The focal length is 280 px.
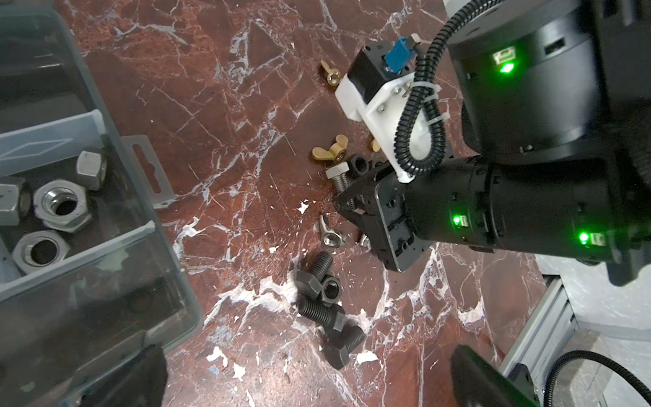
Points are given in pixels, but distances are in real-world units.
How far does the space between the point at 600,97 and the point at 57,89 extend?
0.301 m

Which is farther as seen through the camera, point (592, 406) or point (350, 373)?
point (592, 406)

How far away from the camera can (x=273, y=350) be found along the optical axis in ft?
0.794

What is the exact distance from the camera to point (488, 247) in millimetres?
183

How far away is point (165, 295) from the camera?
0.203 meters

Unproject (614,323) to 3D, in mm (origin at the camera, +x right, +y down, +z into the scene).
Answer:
(510, 199, 527)

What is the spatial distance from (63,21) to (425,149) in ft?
0.774

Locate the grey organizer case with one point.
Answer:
(162, 252)

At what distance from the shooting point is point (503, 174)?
160mm

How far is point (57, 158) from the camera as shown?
172mm

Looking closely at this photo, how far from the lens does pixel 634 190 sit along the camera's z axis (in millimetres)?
128

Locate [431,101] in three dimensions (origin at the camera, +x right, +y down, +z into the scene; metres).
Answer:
(0.070, -0.064, 0.191)

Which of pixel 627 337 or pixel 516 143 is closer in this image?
pixel 516 143

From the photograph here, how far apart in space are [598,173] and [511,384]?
0.105 meters

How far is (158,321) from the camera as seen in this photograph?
19.8 centimetres

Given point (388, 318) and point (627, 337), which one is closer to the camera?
point (388, 318)

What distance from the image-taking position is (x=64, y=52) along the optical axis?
0.168 m

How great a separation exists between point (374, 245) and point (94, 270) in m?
0.196
